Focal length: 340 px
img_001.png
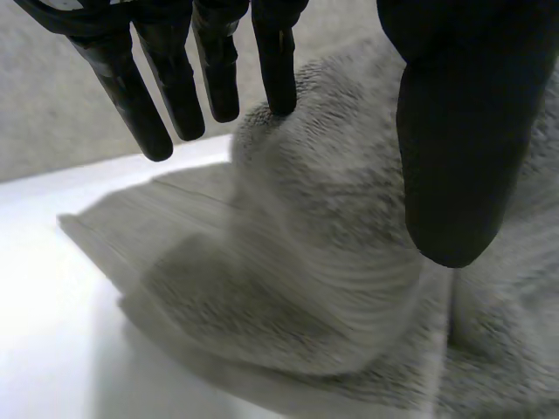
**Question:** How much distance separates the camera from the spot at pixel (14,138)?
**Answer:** approximately 22.7 in

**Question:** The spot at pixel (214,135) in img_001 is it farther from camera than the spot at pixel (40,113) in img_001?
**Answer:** yes

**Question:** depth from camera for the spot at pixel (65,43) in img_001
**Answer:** approximately 22.3 in

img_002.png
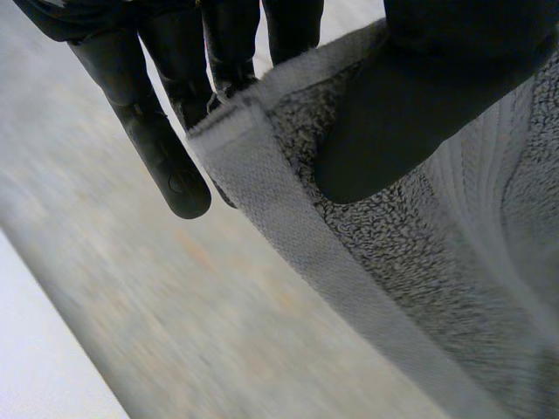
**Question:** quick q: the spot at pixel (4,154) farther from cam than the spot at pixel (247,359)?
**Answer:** yes

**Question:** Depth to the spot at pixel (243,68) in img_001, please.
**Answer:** approximately 28.3 in

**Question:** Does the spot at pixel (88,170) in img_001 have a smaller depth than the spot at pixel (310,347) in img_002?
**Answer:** no

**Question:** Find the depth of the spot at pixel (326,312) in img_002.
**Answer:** approximately 18.5 in

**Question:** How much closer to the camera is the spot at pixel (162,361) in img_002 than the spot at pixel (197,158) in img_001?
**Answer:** 3.0 in

